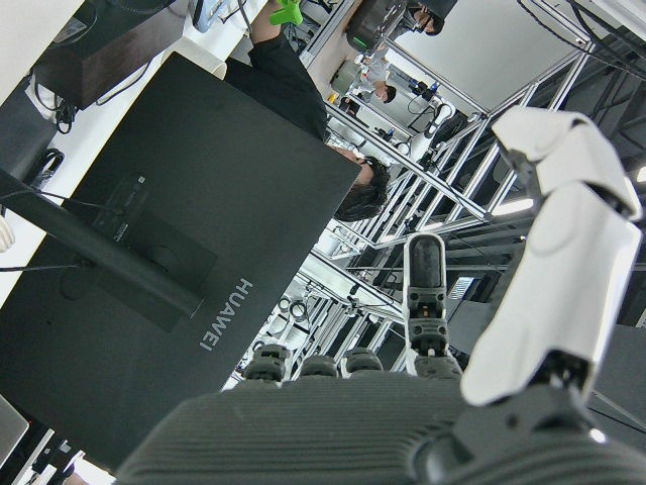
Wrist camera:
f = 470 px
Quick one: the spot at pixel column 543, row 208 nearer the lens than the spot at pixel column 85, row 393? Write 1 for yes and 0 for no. 1
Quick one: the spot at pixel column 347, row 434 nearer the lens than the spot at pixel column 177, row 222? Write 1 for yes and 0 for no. 1
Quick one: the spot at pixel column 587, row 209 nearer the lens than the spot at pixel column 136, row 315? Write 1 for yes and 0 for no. 1
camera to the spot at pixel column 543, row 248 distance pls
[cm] Roughly 10.2 cm
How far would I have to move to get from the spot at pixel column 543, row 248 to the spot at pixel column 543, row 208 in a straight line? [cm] Roughly 1.2 cm
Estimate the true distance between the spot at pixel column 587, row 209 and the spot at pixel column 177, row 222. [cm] Roughly 58.6 cm
